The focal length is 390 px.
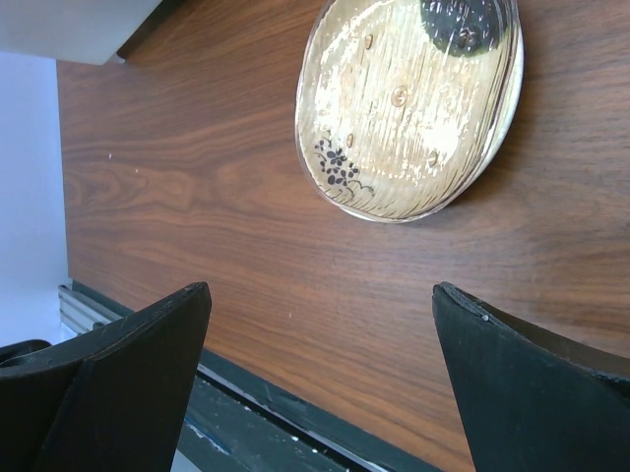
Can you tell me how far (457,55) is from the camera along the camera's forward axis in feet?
0.672

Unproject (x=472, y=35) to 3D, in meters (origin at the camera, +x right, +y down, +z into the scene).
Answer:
(0.077, -0.105, 0.196)

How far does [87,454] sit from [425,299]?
20.6cm

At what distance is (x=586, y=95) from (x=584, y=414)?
0.578 ft

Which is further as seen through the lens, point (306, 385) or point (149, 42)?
point (149, 42)

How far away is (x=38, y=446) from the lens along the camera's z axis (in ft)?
0.208

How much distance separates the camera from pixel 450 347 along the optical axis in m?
0.129

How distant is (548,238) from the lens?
19.8 centimetres

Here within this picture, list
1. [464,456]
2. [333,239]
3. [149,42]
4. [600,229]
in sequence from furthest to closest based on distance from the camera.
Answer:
[149,42], [333,239], [464,456], [600,229]

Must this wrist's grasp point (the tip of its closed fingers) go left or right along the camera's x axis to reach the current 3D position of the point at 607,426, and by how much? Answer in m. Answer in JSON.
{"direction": "right", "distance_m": 0.045}

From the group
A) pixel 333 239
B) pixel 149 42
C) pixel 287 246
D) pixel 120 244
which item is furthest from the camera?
pixel 120 244

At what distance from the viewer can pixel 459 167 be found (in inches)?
7.97

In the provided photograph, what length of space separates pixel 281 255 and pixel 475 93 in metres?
0.197

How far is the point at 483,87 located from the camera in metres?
0.191

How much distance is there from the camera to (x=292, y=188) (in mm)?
316

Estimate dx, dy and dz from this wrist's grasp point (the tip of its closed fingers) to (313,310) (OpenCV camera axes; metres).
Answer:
(-0.006, 0.037, 0.163)

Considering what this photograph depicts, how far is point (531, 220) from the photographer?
20.3 cm

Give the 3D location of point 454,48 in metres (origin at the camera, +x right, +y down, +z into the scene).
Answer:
(0.071, -0.104, 0.206)

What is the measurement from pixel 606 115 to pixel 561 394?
16.6cm

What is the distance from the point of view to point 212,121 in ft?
1.254

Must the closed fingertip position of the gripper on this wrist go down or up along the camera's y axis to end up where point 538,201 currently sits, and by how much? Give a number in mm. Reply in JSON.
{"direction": "up", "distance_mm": 39}

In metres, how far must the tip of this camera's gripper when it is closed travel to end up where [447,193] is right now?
0.096

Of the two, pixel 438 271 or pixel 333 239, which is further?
pixel 333 239

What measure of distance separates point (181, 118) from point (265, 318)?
23.6 cm

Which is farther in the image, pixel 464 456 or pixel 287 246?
pixel 287 246

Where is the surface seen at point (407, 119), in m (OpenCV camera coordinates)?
(0.050, -0.073, 0.230)

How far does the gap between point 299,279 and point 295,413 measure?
0.407 ft
